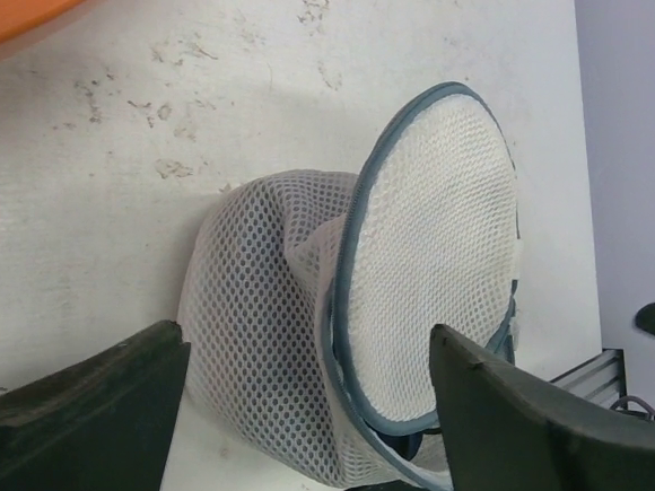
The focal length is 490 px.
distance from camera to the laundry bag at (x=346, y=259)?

17.0 cm

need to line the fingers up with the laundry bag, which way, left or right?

Right

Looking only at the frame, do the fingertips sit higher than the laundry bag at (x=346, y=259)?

No

